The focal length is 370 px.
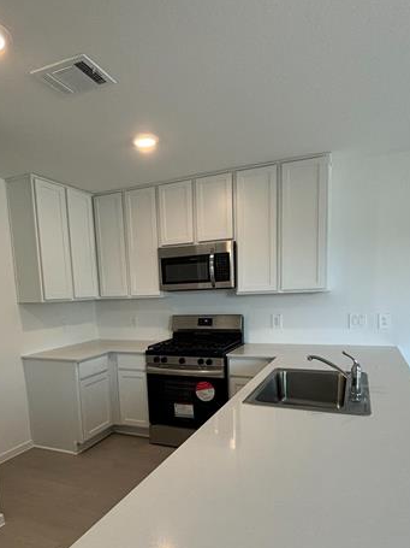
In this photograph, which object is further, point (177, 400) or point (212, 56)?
point (177, 400)

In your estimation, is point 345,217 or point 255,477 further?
point 345,217

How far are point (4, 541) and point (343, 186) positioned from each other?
3655mm

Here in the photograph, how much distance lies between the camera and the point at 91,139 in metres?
2.60

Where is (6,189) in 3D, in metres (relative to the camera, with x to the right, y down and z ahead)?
(-1.77, -0.71, 3.35)

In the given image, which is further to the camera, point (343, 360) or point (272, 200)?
point (272, 200)

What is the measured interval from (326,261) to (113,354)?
2131 millimetres

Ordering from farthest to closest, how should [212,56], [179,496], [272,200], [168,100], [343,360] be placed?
[272,200] → [343,360] → [168,100] → [212,56] → [179,496]

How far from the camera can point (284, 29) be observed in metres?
1.70

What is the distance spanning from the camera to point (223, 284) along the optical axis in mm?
3392

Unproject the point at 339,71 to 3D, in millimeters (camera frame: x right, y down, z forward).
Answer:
(629, -925, 2046)

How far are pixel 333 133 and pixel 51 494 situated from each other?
326 centimetres

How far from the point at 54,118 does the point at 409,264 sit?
2839 millimetres

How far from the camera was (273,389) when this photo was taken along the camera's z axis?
225 centimetres

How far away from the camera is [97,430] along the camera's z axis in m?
3.28

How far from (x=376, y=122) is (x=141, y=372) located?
8.73 feet

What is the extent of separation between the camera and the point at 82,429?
3.09 metres

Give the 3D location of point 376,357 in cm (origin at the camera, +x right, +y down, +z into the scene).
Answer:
(126, 64, 276)

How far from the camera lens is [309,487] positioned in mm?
972

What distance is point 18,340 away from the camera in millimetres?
3299

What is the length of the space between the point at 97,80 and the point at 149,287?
210 cm

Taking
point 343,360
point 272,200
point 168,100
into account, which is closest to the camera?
point 168,100

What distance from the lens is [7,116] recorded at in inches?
87.5
